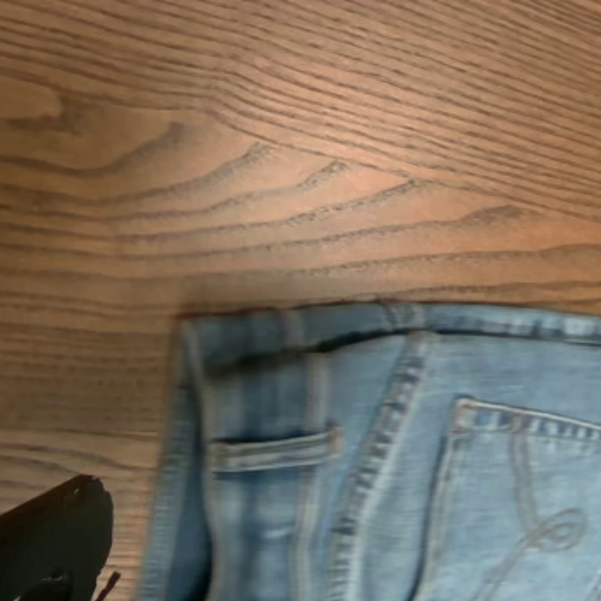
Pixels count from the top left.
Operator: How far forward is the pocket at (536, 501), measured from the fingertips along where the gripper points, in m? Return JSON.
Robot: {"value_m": 0.144}
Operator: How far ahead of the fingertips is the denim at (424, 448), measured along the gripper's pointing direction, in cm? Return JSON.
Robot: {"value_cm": 13.7}
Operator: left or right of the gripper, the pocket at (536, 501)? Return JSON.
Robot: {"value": "right"}
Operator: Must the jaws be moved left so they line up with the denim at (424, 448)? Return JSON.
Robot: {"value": false}
